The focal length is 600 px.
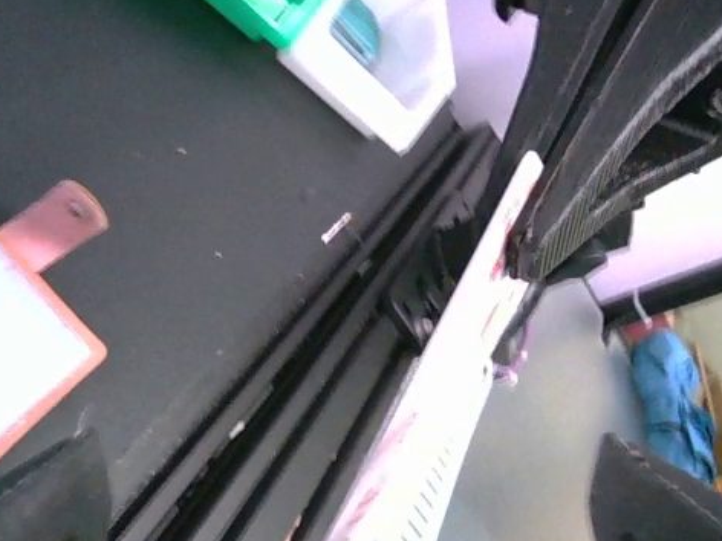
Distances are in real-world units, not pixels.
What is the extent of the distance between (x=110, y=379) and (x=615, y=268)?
2.180ft

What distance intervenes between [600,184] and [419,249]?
0.348 m

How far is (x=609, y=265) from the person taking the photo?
0.754 m

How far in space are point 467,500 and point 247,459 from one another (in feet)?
0.593

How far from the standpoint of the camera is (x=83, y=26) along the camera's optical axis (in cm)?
29.5

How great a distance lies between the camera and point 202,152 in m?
0.328

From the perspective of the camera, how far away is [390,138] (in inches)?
17.44

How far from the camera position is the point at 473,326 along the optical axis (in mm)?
110

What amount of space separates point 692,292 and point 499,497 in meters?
0.443

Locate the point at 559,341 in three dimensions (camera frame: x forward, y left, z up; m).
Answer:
(0.628, -0.205, -0.074)

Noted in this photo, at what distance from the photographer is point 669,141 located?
129mm

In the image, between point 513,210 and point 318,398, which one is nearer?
point 513,210

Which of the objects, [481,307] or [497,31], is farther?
[497,31]

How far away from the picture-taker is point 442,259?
1.503 feet

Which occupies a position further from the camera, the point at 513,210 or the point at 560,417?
the point at 560,417

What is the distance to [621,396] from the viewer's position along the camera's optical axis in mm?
719

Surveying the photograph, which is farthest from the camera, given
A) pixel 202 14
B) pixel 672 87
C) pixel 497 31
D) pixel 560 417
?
pixel 497 31

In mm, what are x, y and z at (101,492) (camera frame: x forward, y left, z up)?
(97, 42, -36)

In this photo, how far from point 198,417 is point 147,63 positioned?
0.190 metres

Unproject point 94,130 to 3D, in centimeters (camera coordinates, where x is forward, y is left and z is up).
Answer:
(27.7, 12.5, 6.6)

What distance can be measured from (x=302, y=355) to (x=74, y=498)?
0.252 meters

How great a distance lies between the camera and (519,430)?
1.596 feet

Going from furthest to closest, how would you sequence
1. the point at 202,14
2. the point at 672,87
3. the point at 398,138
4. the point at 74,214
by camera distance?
the point at 398,138 > the point at 202,14 > the point at 74,214 > the point at 672,87
